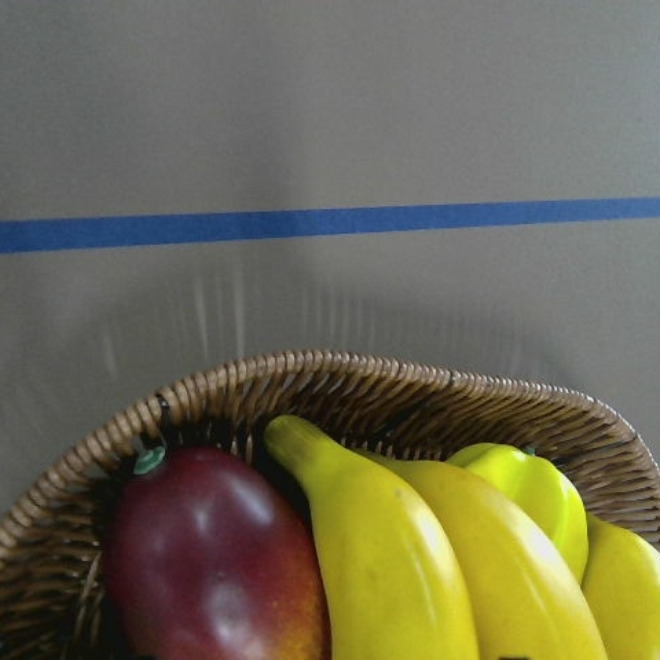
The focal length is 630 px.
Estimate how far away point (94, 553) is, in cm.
19.9
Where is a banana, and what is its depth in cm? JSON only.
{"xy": [398, 598], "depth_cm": 16.5}
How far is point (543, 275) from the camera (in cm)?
28.9
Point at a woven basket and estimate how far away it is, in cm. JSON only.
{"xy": [28, 598], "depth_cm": 18.6}
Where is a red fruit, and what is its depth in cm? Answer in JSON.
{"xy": [211, 567], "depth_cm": 17.1}
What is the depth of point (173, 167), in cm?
21.3
